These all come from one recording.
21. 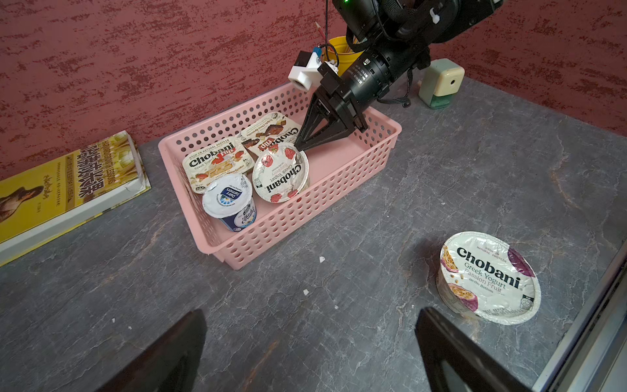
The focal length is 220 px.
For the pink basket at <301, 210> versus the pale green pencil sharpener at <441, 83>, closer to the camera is the pink basket.
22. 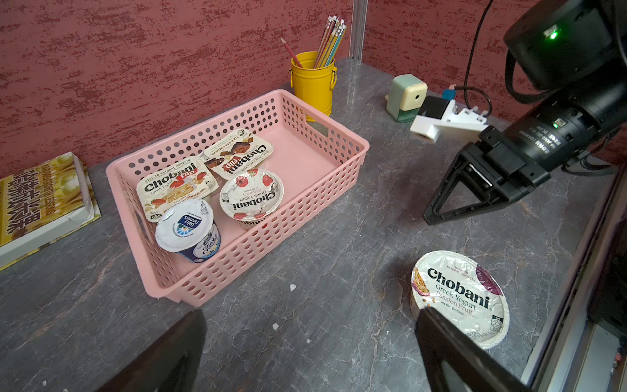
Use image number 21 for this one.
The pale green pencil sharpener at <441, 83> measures 8 centimeters across.
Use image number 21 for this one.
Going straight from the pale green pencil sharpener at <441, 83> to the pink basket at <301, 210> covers 41 centimeters.
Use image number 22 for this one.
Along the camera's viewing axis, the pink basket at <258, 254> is 31 centimeters out.
